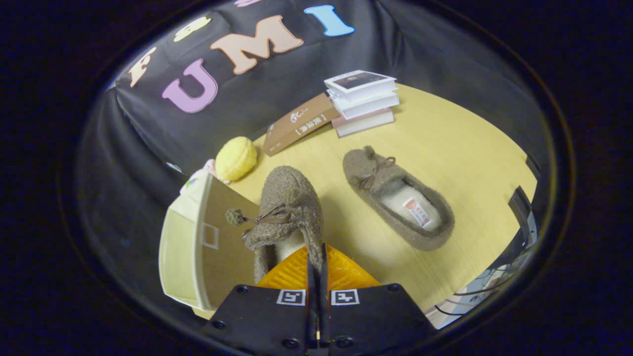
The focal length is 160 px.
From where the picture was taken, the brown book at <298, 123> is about 45.8 centimeters away.
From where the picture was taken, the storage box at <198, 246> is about 14.5 centimeters away.
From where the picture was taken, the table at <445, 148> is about 27.5 centimeters away.
